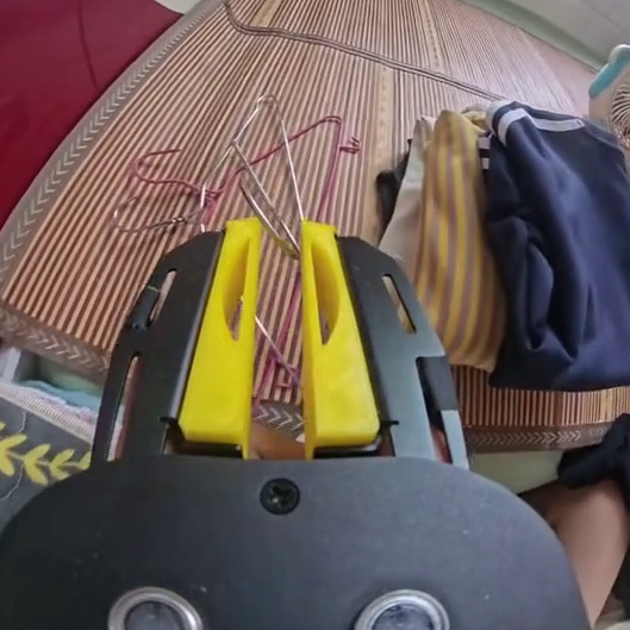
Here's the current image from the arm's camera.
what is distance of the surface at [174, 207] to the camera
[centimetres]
Its depth is about 38.0 centimeters.

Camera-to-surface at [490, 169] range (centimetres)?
Somewhere near 28.3 centimeters.

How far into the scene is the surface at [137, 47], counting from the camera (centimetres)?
Maybe 31.8 centimeters.

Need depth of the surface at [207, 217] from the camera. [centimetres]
The depth is 39.2 centimeters.

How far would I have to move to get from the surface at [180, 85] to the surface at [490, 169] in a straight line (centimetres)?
Close to 46.3 centimeters.

